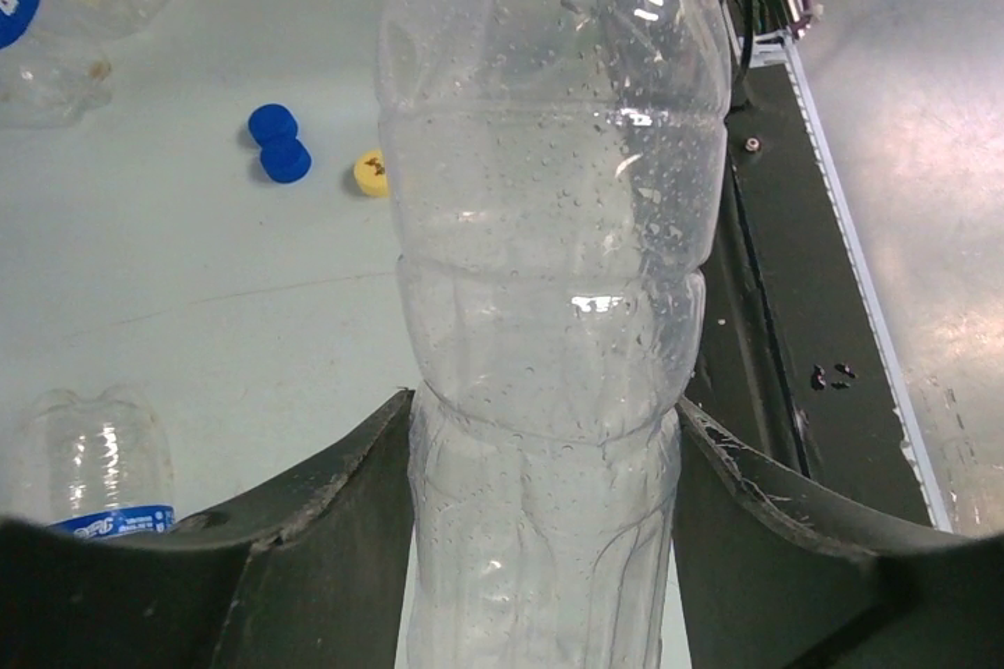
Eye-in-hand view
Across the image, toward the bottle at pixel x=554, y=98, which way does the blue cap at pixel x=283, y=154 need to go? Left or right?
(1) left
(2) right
2
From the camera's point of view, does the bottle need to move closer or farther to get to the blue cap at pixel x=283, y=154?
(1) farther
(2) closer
1
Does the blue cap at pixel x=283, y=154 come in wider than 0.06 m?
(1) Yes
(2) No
2
